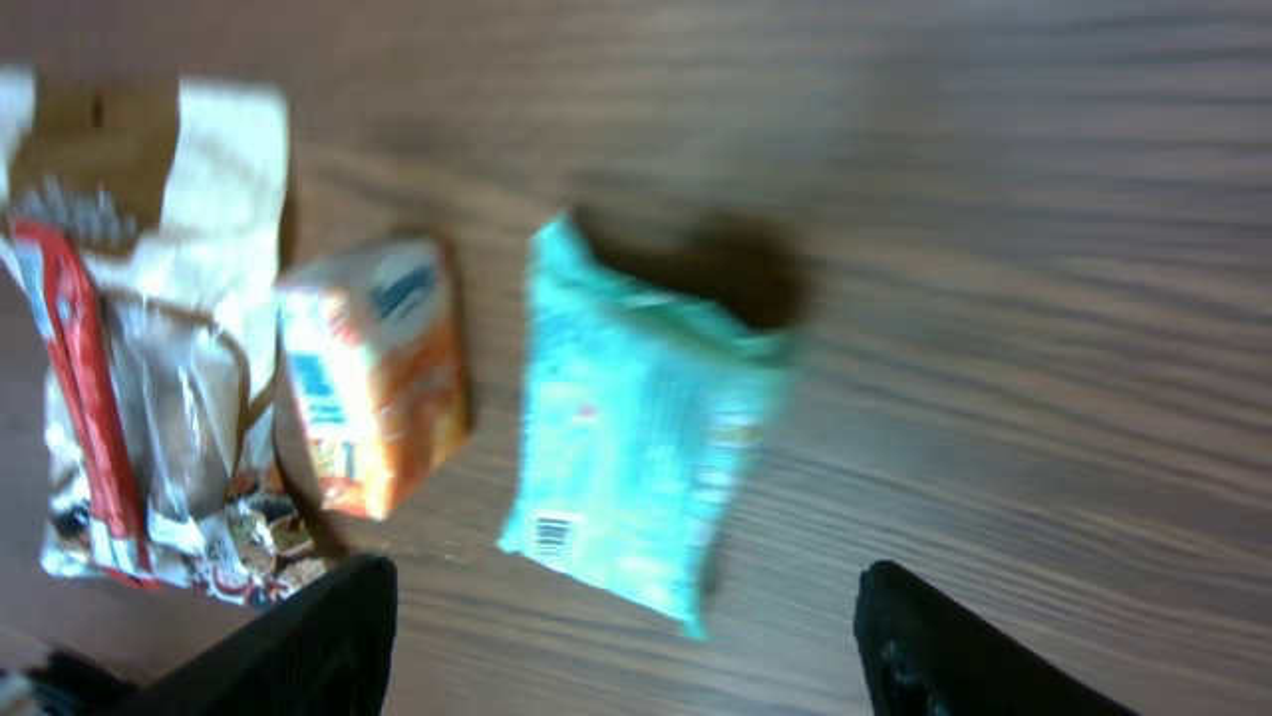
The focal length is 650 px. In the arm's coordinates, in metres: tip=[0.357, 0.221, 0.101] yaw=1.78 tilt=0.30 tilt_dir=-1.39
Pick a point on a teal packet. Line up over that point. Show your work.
Teal packet: pixel (656, 378)
Where the gripper would land: (722, 378)
Offset right in the image ≈ -0.017 m
Offset up in the image ≈ -0.004 m
Image right, in the arm's axes = (cos(yaw), sin(yaw)) = (cos(1.78), sin(1.78)) = (-0.208, 0.978)
Image up, in the arm's axes = (-sin(yaw), cos(yaw)) = (-0.978, -0.208)
Move = offset right × image right + offset up × image up = -0.017 × (-0.208, 0.978) + (-0.004) × (-0.978, -0.208) = (0.007, -0.016) m
Target = tip + move = (0.357, 0.221) + (0.007, -0.016) = (0.364, 0.205) m
Length of the move = √(0.007² + (-0.016)²) = 0.017 m
Lined up to begin with (within 0.02 m)? 0.017 < 0.02, so yes
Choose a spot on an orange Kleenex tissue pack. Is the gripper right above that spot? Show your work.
Orange Kleenex tissue pack: pixel (372, 357)
Where the gripper would land: (722, 378)
Offset right in the image ≈ -0.092 m
Offset up in the image ≈ -0.002 m
Image right, in the arm's axes = (cos(yaw), sin(yaw)) = (cos(1.78), sin(1.78)) = (-0.208, 0.978)
Image up, in the arm's axes = (-sin(yaw), cos(yaw)) = (-0.978, -0.208)
Move = offset right × image right + offset up × image up = -0.092 × (-0.208, 0.978) + (-0.002) × (-0.978, -0.208) = (0.021, -0.090) m
Target = tip + move = (0.357, 0.221) + (0.021, -0.090) = (0.378, 0.131) m
Length of the move = √(0.021² + (-0.090)²) = 0.092 m
Lined up (within 0.02 m)? 0.092 ≥ 0.02, so no
